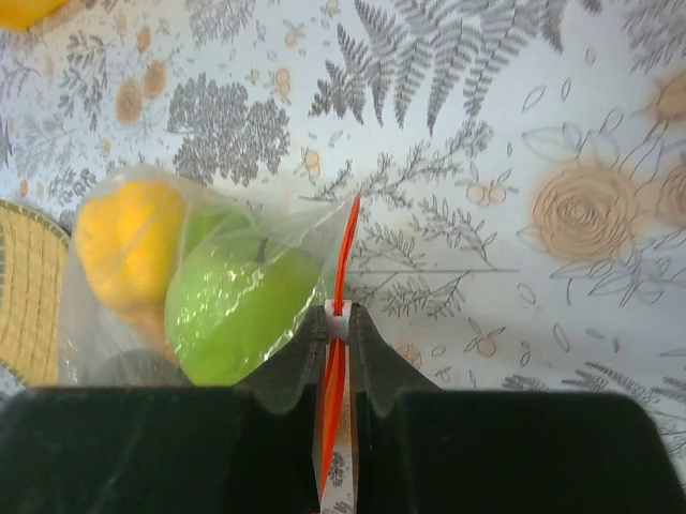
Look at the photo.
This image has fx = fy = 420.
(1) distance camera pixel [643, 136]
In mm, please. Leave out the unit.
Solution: 171
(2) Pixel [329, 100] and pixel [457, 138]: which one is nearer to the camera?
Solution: pixel [457, 138]
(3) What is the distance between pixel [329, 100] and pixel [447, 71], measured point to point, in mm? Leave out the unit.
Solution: 73
